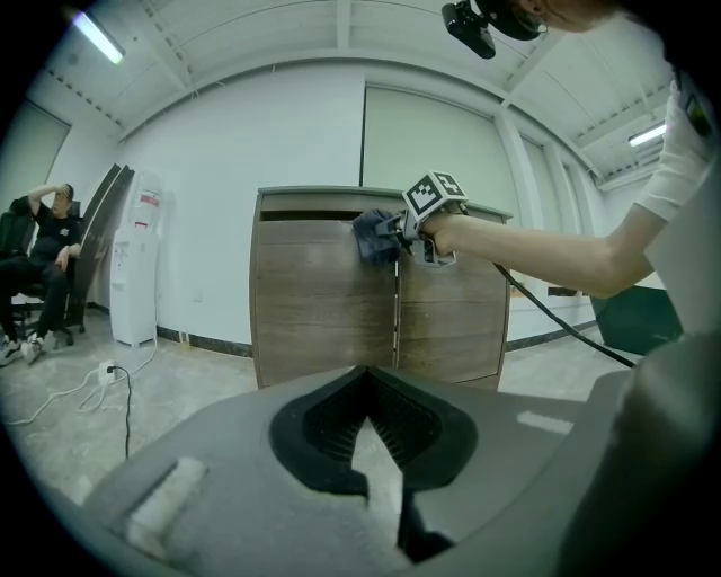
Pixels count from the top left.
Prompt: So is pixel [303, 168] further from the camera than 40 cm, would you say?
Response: yes

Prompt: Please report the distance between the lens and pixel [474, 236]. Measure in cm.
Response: about 24.0 cm

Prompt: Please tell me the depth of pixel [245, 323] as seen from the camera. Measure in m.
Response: about 0.896 m

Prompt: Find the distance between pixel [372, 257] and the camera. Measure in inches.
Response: about 15.3 in

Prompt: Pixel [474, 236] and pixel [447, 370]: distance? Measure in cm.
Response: about 37.5 cm

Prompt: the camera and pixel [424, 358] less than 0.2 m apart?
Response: no

